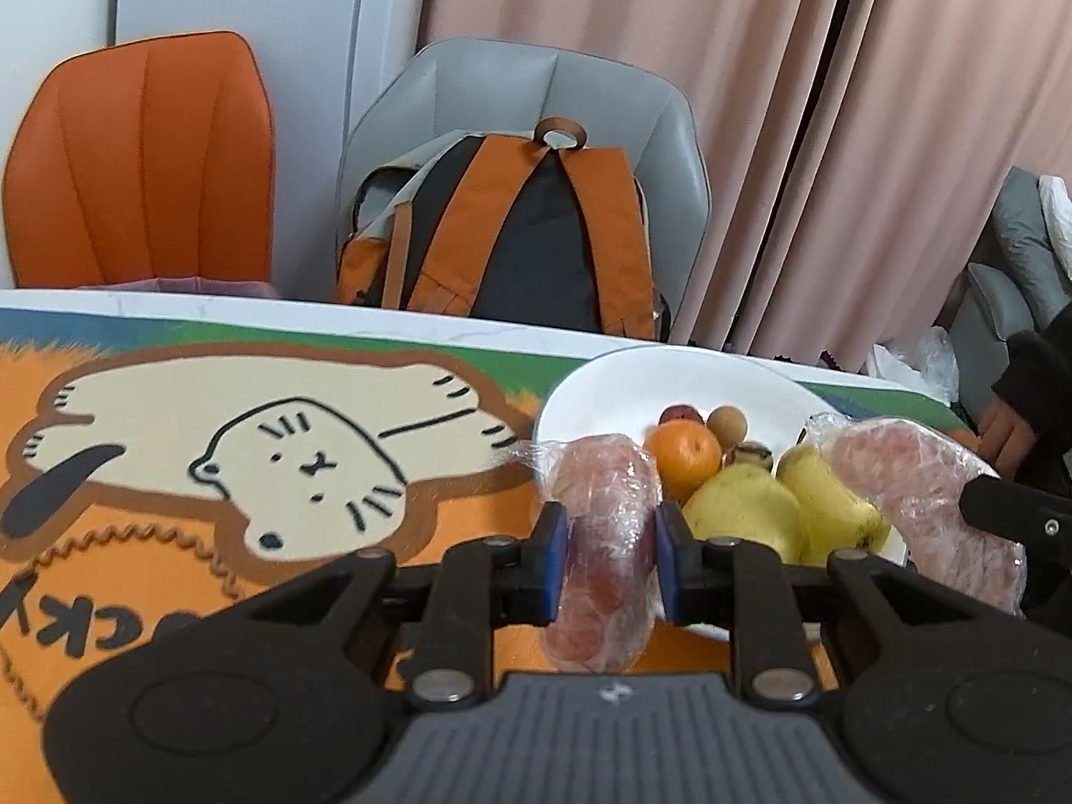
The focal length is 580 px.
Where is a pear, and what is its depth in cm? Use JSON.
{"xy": [742, 503], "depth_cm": 23.7}
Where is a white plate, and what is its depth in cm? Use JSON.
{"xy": [617, 394], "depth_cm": 33.4}
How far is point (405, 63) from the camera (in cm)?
101.7
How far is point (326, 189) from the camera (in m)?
0.859
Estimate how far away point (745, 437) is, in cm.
33.7
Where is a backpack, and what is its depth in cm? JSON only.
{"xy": [491, 225], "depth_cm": 60.1}
